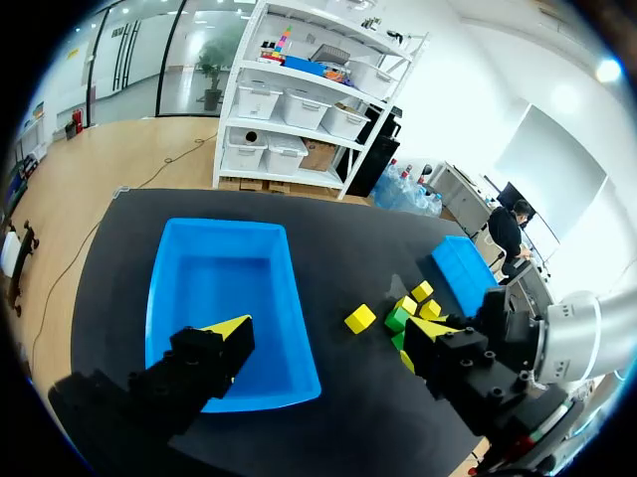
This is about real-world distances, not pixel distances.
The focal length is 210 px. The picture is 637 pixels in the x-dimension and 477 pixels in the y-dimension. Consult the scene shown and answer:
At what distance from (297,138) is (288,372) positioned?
5.402ft

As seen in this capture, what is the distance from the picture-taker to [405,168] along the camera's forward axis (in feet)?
7.538

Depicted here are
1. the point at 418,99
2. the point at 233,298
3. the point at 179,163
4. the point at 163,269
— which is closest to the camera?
the point at 163,269

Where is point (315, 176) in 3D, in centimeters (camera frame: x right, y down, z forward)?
(-11.0, -56.0, 169.4)

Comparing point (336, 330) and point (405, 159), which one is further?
point (405, 159)

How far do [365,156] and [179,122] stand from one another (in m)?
2.246

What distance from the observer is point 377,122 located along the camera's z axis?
1.382m

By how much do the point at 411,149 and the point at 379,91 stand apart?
1090 millimetres

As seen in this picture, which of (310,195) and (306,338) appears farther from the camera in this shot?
(310,195)

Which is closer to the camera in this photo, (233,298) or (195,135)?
(233,298)

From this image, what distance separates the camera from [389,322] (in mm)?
325

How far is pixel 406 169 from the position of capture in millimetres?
2095

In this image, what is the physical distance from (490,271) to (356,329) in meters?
0.492

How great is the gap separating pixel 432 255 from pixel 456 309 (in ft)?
0.550

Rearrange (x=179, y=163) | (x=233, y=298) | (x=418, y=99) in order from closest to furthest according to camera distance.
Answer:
(x=233, y=298), (x=179, y=163), (x=418, y=99)

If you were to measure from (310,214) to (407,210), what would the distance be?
153.6 centimetres

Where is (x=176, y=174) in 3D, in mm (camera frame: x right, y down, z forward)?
(-1193, -543, 1270)

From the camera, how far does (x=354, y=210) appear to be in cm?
52.9

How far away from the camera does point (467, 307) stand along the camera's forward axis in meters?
0.424

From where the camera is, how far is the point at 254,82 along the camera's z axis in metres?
1.108

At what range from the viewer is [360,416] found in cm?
21.1

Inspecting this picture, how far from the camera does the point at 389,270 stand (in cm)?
43.1

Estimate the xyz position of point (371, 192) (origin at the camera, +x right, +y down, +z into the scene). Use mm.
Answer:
(452, -529, 2101)
